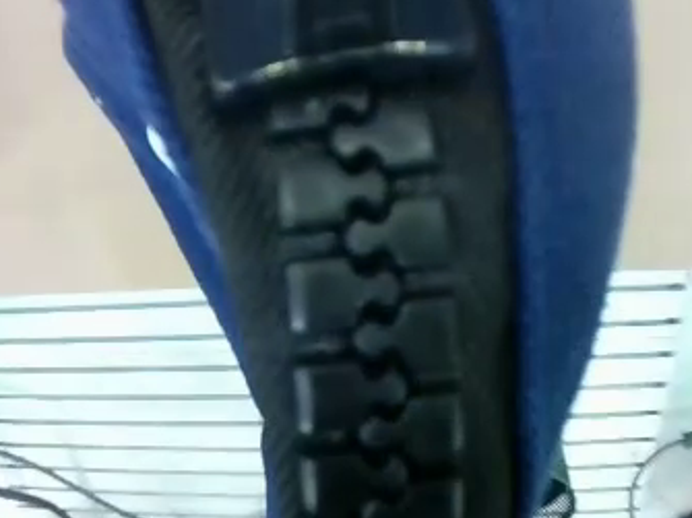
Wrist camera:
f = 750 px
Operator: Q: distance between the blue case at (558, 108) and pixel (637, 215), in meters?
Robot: 0.263
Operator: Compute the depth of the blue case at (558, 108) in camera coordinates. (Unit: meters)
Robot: 0.064
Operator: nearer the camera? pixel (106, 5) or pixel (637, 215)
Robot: pixel (106, 5)
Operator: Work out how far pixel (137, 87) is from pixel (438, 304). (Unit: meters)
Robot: 0.035
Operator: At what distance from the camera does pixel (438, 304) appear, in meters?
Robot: 0.062
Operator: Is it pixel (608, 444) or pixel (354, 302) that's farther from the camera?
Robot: pixel (608, 444)
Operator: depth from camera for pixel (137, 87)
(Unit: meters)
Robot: 0.068
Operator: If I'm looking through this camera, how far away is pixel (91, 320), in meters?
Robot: 0.541
